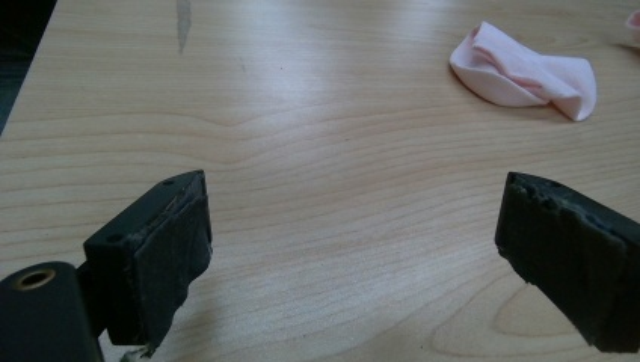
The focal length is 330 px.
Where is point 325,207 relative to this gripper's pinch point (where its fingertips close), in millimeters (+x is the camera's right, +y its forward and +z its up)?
(-7, 28, -4)

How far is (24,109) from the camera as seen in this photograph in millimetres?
145

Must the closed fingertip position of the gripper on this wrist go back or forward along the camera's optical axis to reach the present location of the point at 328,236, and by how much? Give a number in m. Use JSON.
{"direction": "forward", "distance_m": 0.019}

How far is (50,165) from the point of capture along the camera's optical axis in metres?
0.13

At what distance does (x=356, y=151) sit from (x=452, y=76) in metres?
0.12

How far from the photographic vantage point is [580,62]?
0.24 meters

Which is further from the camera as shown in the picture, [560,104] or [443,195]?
[560,104]

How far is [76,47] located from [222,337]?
0.582 ft

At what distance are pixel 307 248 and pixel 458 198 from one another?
81mm

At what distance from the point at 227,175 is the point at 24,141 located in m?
0.08

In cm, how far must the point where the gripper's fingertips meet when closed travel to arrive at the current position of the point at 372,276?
3.2

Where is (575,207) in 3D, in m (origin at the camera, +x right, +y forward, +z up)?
(0.055, 0.069, -0.006)

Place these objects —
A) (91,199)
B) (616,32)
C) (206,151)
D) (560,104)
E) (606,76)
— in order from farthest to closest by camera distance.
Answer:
(616,32)
(606,76)
(560,104)
(206,151)
(91,199)

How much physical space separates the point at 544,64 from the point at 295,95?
0.626ft

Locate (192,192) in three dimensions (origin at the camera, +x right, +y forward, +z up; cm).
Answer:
(-3.2, 8.2, -0.3)

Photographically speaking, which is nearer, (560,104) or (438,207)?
(438,207)

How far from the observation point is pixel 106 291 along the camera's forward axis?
6.1 centimetres

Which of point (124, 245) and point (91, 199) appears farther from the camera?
point (91, 199)

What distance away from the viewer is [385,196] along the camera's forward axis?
0.15 m

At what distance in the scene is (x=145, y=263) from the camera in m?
0.06

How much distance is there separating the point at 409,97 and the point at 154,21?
0.17 meters

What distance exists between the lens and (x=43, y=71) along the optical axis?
16.2 cm

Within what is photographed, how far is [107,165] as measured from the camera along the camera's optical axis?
134mm

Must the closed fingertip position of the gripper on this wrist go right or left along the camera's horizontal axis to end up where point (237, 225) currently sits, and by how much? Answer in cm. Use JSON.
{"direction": "left", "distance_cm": 4.2}

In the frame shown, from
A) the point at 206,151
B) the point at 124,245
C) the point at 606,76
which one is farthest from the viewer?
the point at 606,76

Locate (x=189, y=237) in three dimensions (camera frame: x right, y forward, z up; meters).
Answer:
(-0.032, 0.080, -0.014)

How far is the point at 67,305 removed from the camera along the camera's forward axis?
52 mm
